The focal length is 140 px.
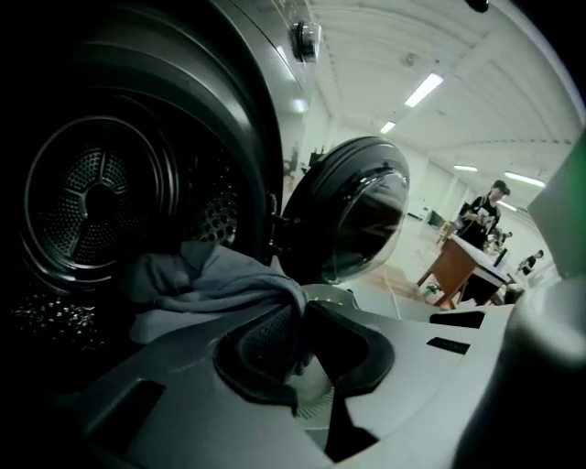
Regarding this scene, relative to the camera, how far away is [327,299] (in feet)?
1.349

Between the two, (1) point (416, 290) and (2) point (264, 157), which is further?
(1) point (416, 290)

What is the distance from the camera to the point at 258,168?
162 mm

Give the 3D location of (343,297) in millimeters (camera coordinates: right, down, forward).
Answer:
(145, 193, 389)

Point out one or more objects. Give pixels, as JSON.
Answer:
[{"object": "cloth", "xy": [211, 285]}]

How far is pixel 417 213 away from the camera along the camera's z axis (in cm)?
466.9

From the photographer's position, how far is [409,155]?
3.953m

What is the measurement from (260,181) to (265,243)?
0.128m

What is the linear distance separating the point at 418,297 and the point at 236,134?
5.105 feet

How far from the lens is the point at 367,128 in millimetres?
4129

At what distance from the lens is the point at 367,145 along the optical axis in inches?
8.55

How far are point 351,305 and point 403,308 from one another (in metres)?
0.630

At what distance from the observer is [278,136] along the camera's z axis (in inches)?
5.84

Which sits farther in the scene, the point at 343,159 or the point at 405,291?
the point at 405,291

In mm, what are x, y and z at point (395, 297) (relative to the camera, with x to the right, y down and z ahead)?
(648, 416, 751)

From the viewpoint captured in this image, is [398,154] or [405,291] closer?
[398,154]

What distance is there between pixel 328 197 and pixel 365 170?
0.309ft

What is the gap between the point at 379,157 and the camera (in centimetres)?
23.2
